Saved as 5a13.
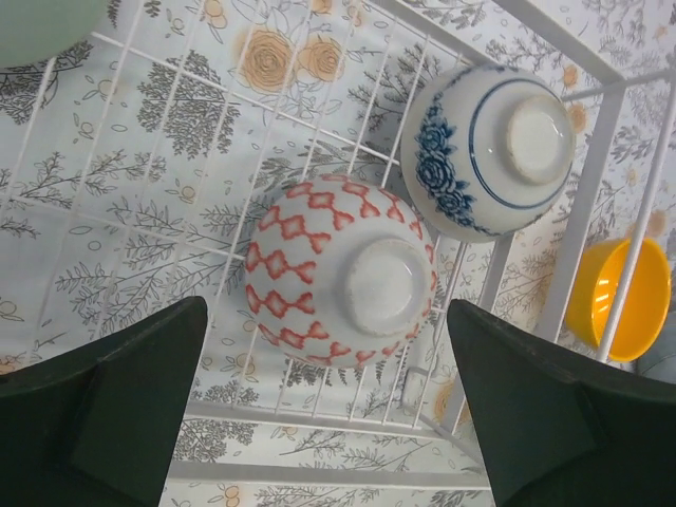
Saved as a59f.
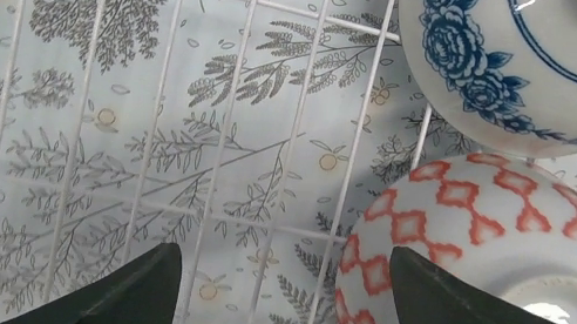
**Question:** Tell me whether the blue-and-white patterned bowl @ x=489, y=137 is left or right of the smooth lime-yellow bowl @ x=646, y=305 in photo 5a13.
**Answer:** Left.

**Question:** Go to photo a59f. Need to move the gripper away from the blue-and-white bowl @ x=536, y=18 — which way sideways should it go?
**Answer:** Left.

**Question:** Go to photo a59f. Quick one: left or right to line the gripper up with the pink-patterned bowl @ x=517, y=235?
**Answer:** Right.

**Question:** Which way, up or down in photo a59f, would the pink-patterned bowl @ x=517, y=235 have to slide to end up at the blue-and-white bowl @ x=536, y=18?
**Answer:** Up.

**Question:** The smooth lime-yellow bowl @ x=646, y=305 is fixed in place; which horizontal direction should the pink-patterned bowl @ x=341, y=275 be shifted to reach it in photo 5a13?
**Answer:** Right.

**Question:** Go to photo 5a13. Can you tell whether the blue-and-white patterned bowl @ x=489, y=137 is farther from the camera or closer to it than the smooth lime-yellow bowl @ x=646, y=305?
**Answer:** Closer.

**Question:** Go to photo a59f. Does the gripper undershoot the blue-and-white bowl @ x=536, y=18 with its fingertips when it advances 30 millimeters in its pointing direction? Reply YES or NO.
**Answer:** YES.

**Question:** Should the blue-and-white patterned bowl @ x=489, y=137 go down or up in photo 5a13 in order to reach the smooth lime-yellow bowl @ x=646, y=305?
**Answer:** Down.

